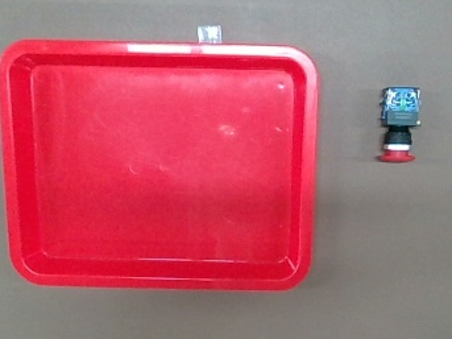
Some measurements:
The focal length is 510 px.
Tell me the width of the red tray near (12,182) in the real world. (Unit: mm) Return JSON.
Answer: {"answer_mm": 331}
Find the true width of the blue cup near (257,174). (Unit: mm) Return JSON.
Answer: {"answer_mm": null}
